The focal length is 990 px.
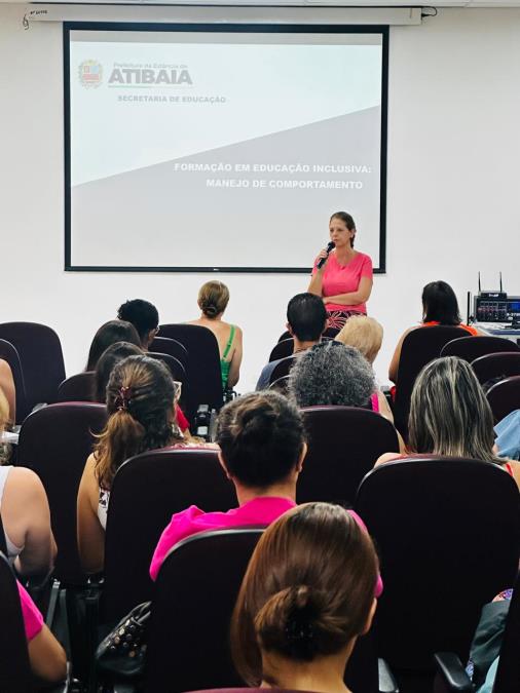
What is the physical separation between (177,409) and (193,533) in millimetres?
1234

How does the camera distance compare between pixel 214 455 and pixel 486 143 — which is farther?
pixel 486 143

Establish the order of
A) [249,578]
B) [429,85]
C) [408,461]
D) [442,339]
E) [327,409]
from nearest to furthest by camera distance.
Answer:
[249,578], [408,461], [327,409], [442,339], [429,85]

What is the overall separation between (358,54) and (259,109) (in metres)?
0.88

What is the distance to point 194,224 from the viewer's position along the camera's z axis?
7965mm

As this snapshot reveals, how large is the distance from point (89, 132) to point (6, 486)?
5993 millimetres

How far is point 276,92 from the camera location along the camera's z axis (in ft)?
25.8

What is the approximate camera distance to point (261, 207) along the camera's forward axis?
7.96 metres

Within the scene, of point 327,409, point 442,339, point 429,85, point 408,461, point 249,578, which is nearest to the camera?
point 249,578

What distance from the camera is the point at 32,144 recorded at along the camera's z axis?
7891mm

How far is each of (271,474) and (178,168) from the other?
6233 millimetres

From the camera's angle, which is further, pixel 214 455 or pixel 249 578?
pixel 214 455

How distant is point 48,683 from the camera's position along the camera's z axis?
6.19ft

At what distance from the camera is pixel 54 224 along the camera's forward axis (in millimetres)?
7953

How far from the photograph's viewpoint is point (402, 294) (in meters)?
8.05

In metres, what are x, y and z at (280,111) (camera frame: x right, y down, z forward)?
(0.16, -1.87, 7.90)

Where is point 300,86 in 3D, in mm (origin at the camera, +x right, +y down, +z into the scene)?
(322, -2063, 7871)

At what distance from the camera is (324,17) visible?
25.3 ft

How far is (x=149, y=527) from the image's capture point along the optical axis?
2.32m

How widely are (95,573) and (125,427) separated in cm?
45

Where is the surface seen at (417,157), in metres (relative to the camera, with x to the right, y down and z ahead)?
(1.26, -1.51, 7.92)

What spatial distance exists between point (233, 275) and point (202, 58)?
173 cm

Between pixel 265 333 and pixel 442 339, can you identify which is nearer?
pixel 442 339
